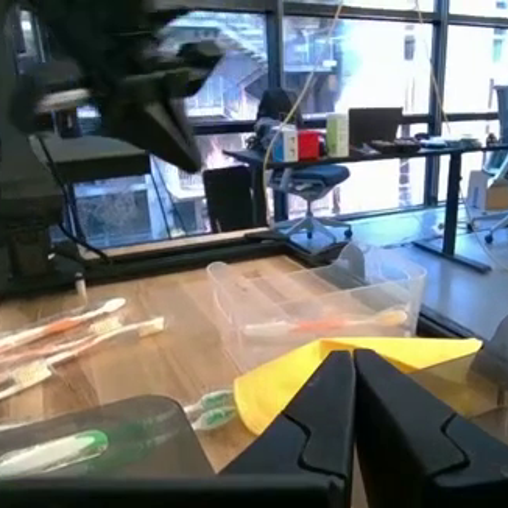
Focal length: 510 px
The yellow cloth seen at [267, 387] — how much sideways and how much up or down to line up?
left by 1.7in; down by 6.1in
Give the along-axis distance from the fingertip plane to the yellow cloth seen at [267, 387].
9.3in
